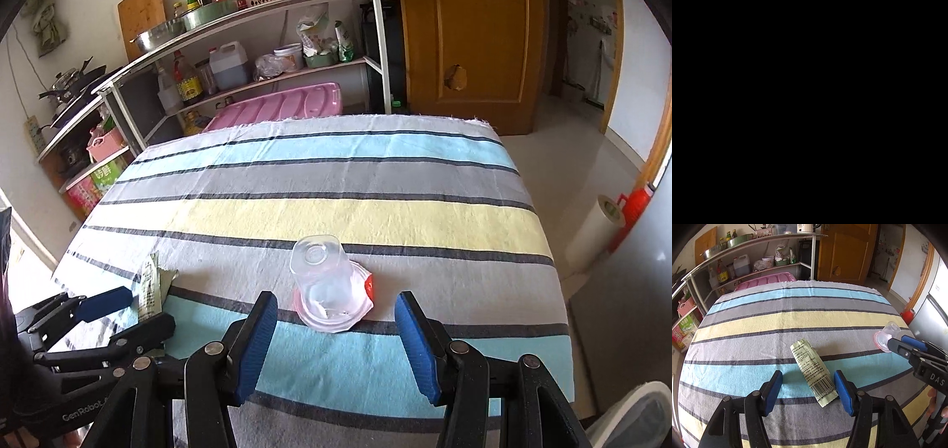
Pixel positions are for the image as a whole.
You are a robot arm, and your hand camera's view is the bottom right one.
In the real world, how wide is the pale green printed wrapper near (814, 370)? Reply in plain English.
From the image, the width of the pale green printed wrapper near (814, 370) is estimated at 0.027 m.
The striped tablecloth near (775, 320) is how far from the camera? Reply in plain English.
The photo places the striped tablecloth near (775, 320) at a depth of 0.175 m.
